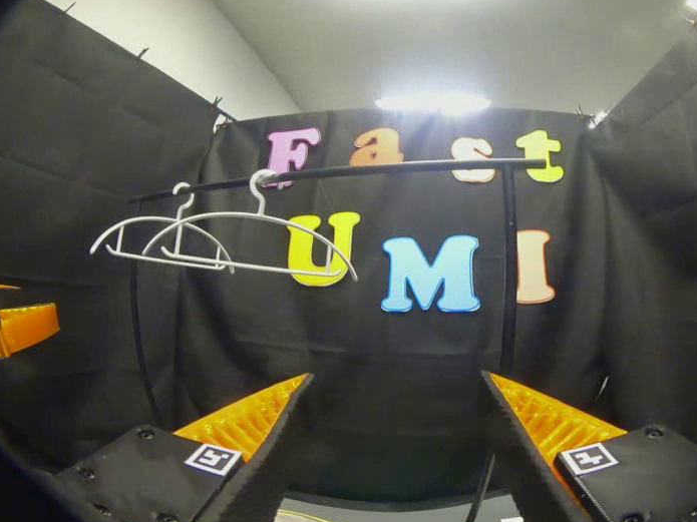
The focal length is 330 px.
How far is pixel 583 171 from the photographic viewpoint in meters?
0.976

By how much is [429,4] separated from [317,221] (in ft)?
6.728

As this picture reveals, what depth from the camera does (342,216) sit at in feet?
3.991

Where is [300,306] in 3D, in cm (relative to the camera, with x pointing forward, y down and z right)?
(113.0, 18.3, -17.4)

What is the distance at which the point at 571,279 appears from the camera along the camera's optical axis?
924mm

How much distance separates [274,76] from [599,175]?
9.788 ft

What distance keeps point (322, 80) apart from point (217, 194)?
6.762 feet

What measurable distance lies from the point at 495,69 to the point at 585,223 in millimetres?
2149

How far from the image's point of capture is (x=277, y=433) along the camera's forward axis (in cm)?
10.2

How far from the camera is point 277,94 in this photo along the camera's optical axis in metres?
2.742

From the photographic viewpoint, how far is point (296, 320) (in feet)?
3.663

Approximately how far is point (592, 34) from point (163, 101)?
2.970 meters

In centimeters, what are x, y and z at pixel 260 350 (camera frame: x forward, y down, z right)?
(109.5, 36.4, -32.7)

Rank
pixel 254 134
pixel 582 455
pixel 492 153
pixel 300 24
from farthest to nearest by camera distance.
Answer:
pixel 300 24 > pixel 254 134 > pixel 492 153 > pixel 582 455

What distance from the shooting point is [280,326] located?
1117 mm

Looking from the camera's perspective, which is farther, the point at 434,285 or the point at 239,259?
the point at 239,259

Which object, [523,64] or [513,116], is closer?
[513,116]

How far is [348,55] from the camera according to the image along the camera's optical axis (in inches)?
88.24

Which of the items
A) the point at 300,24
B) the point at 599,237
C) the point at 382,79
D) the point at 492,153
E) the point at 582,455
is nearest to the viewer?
the point at 582,455

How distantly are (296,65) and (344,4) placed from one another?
0.888 metres

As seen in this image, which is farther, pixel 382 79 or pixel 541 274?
pixel 382 79

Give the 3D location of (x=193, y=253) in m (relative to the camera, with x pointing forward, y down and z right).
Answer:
(1.266, -0.025, -0.671)

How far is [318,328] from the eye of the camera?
3.592 feet
